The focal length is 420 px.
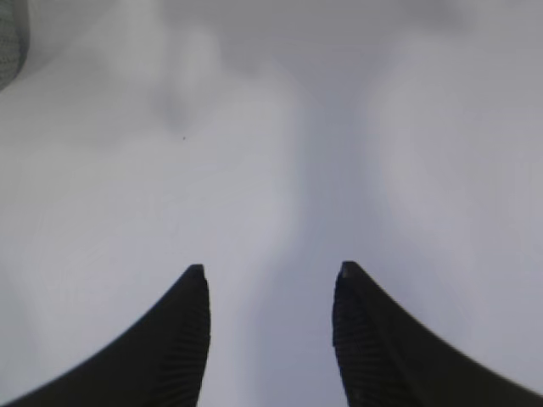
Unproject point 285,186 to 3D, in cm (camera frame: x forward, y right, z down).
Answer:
(27.0, 0.8, -0.1)

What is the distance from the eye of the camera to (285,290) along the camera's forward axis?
0.29 m

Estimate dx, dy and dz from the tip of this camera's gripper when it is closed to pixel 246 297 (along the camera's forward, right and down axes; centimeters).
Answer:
(17.2, -1.8, 5.1)

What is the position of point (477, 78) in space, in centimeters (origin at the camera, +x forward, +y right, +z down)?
(24.3, 11.8, -6.4)

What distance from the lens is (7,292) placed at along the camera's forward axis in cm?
30.9

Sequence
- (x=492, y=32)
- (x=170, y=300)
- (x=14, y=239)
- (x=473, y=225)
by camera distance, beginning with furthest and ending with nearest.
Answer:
(x=14, y=239) > (x=473, y=225) > (x=492, y=32) > (x=170, y=300)

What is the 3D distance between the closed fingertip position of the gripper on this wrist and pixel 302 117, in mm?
154

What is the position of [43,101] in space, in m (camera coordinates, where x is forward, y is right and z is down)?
(0.270, -0.148, -0.056)

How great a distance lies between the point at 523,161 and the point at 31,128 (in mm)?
311

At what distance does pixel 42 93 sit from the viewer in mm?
269

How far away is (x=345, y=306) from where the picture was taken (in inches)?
4.11

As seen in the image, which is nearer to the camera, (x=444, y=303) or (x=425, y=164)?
(x=425, y=164)

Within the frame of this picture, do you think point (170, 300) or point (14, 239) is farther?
point (14, 239)

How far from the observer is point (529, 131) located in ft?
0.81

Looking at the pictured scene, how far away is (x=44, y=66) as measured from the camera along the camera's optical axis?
10.41 inches

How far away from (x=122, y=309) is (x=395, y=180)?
0.696ft

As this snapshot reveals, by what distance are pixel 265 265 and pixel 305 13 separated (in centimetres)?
16.2

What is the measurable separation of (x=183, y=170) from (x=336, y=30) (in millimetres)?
128

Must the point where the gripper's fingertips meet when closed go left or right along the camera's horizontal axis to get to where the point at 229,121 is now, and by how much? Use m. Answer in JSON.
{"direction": "left", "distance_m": 0.027}

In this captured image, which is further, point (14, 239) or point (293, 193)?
point (14, 239)

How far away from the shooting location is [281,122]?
0.851 ft

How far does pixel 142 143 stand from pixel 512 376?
0.981 feet

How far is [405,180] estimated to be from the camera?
0.26 meters

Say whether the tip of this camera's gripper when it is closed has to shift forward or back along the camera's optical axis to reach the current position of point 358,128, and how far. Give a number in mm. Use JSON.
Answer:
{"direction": "forward", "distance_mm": 135}

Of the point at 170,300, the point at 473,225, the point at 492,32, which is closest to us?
the point at 170,300

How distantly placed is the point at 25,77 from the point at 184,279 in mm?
231

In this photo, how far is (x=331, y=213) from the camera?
0.27 m
